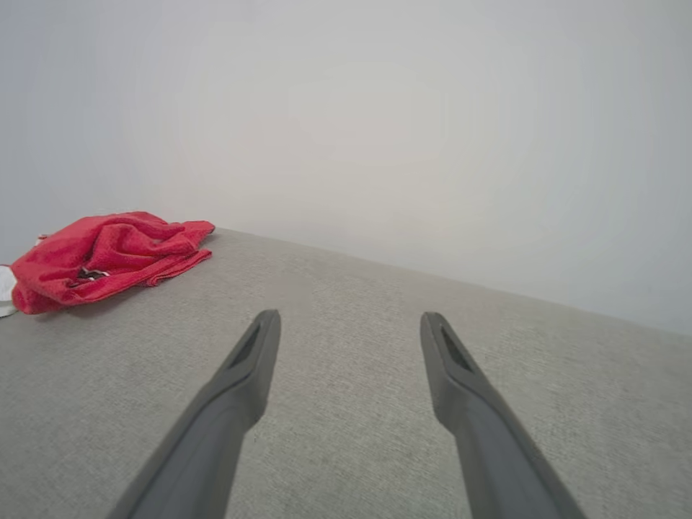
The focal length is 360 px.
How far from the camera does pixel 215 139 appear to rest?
676mm

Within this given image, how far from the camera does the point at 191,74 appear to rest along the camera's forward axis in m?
0.634

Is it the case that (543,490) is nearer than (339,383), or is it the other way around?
(543,490)

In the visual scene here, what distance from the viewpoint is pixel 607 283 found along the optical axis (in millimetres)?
494

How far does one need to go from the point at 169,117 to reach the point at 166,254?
41.9 cm

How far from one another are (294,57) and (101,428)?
53.8 centimetres

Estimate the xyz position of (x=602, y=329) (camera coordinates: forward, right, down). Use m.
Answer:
(0.321, 0.233, 0.064)

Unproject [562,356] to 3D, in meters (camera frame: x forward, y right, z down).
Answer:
(0.279, 0.171, 0.077)

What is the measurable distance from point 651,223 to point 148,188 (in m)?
0.931

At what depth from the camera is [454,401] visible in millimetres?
79

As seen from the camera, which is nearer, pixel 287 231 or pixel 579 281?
pixel 579 281

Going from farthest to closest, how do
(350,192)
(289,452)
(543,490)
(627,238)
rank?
(350,192) → (627,238) → (289,452) → (543,490)

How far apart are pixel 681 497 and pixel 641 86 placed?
16.46 inches

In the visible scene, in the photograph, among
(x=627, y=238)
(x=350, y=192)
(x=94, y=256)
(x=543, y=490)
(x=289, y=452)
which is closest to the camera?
(x=543, y=490)

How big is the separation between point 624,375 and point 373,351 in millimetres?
189

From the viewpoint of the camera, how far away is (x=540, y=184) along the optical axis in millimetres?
482

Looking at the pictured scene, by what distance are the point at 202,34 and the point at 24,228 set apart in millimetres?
682

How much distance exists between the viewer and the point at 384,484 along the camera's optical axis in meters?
0.194

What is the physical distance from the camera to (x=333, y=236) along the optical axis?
2.186 ft

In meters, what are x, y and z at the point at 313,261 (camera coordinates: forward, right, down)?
(0.446, -0.042, 0.002)

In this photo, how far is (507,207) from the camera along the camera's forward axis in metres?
0.514

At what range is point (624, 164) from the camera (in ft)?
1.414

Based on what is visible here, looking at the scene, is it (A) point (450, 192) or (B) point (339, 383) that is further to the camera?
(A) point (450, 192)
